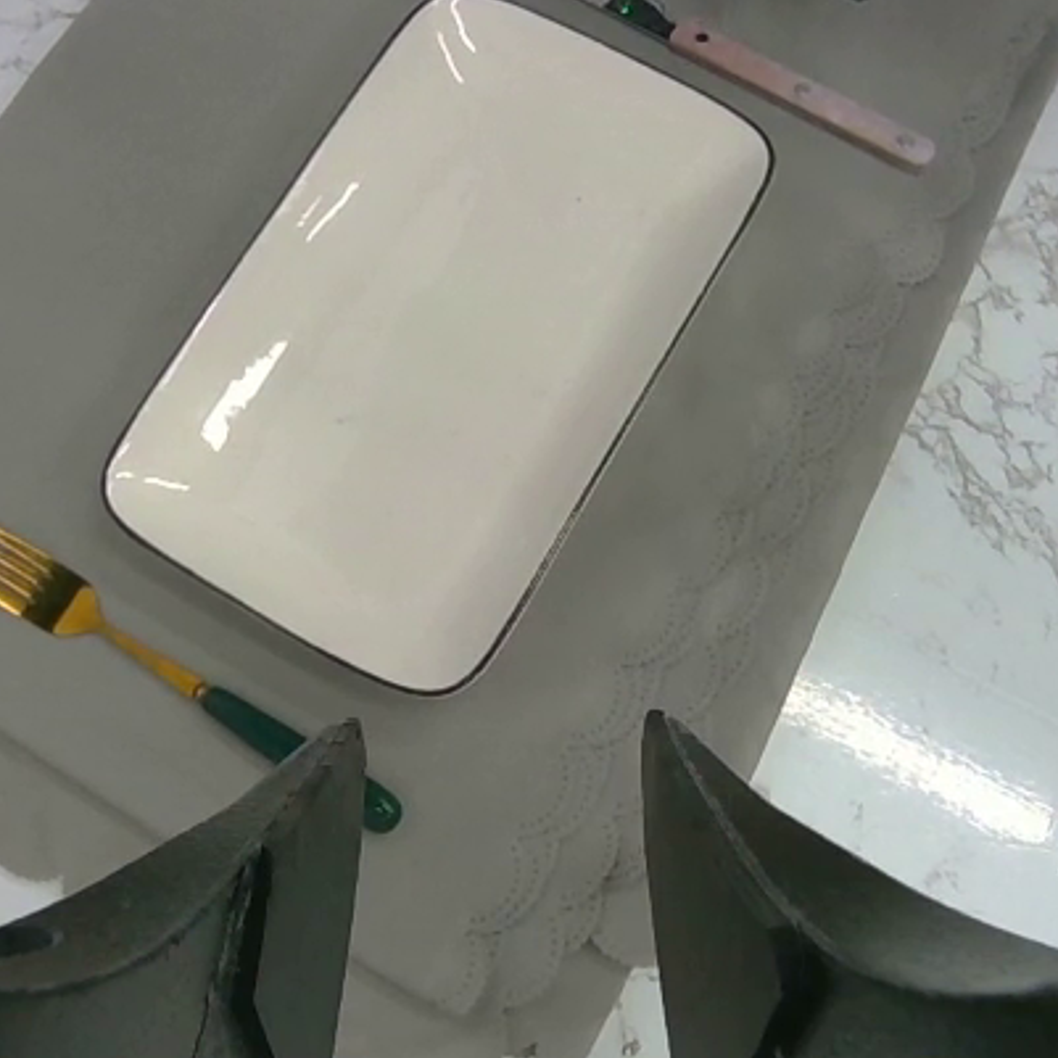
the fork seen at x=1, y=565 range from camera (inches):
15.0
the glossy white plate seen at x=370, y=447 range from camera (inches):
15.0
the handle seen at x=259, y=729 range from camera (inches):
14.4
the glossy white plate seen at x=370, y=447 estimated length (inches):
9.8
